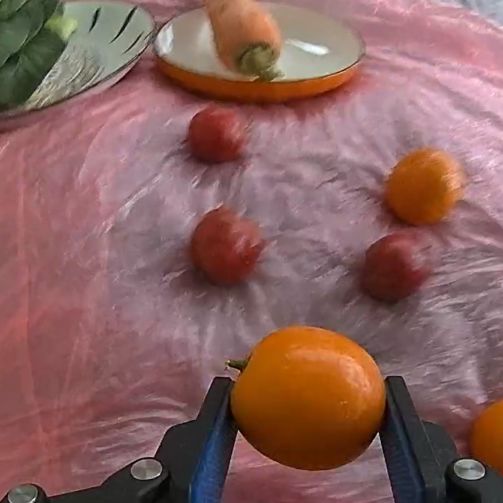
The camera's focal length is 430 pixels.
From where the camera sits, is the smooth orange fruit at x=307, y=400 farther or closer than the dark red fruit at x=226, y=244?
closer
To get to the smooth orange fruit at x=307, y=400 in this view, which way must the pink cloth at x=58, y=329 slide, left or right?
right
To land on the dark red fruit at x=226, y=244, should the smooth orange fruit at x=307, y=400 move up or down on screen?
up
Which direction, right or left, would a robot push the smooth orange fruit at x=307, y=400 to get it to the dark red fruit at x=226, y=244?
left
